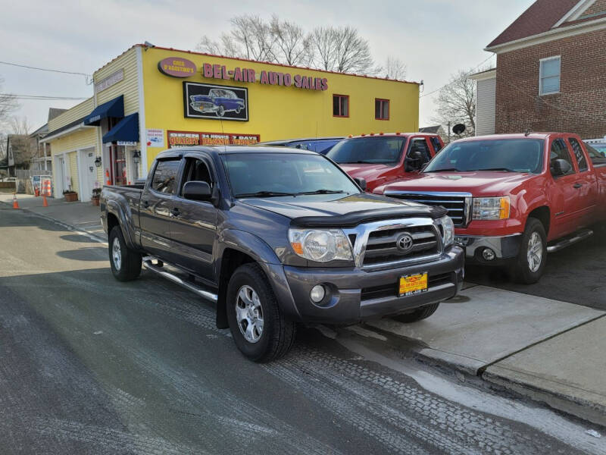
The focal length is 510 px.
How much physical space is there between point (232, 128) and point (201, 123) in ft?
4.37

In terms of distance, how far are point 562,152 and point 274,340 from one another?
5.60m

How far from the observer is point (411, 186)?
653cm

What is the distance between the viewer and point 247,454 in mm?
2871

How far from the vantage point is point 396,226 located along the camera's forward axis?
396 cm

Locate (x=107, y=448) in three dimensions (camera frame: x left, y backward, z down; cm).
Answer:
(113, -294, 128)

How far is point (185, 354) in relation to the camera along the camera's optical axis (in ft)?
14.4

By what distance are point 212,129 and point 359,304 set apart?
17367 mm

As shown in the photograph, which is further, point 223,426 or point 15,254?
point 15,254

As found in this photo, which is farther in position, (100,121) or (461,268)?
(100,121)

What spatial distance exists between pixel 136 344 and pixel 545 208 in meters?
5.16

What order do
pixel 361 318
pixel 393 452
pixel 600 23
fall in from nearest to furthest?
pixel 393 452 → pixel 361 318 → pixel 600 23

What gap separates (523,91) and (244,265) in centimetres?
1958

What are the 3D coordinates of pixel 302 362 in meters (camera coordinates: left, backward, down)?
(0.00, -4.21, 1.12)

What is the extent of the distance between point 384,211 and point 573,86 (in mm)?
18082

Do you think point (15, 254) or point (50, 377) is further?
point (15, 254)

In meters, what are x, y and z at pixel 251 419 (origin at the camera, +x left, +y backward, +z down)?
(0.33, -3.26, 1.24)

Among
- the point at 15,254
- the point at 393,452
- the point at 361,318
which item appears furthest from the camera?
the point at 15,254

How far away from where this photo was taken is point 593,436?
303cm

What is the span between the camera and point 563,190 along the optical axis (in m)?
6.87

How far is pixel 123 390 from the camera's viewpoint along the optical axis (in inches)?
145

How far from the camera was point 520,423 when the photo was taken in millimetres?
3191

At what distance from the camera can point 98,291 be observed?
665 centimetres
